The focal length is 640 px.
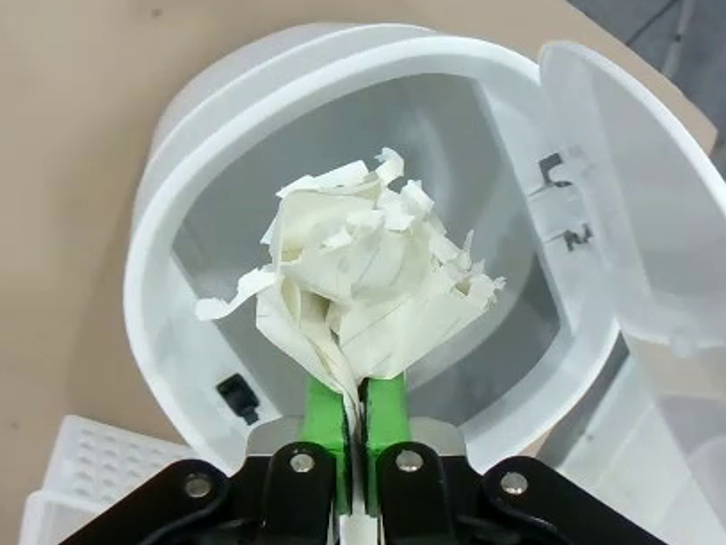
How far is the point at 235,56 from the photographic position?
23.6cm

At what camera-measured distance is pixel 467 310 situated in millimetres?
128

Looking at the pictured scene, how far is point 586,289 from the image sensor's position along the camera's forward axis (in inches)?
7.26

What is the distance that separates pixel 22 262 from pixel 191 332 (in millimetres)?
152

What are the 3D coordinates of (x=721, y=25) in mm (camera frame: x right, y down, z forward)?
(874, -599, 1337)

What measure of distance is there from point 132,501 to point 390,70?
106 mm

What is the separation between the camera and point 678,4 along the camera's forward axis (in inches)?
50.39

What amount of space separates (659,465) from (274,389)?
4.605 feet

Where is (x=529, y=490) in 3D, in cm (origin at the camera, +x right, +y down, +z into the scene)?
(2.7, 3.6, 10.0)

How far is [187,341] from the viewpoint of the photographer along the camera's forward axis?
15.6 centimetres

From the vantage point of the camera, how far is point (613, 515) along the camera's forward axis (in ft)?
0.30

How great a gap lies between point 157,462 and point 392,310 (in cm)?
21.1

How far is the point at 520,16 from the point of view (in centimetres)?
27.9

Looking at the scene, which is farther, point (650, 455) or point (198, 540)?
point (650, 455)

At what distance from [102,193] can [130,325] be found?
13.5cm

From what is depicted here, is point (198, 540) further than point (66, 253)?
No

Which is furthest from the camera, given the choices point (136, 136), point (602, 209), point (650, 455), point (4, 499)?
point (650, 455)

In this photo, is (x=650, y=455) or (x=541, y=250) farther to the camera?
(x=650, y=455)

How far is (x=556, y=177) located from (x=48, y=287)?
0.22 m

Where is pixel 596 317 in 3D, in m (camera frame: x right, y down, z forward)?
(0.070, 0.014, 0.187)

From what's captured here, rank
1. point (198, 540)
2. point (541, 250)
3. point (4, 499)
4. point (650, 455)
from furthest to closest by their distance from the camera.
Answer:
point (650, 455) > point (4, 499) > point (541, 250) > point (198, 540)

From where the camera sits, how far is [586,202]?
0.16 m

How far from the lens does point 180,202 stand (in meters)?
0.14
